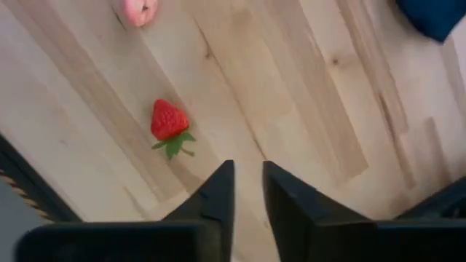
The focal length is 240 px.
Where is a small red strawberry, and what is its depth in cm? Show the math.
Pixel: (170, 121)
Endpoints: (151, 130), (188, 127)
Size in pixels = √((188 − 151)² + (130 − 127)²) = 37 px
Actual size ≈ 3.2 cm
Depth = focal length × actual size ÷ size in pixels = 240 × 3.2 ÷ 37 = 20.8 cm
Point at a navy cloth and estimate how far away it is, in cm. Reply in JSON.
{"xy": [434, 15], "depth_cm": 22.5}
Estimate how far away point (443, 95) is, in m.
0.252
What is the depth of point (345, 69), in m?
0.229
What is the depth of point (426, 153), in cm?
26.6
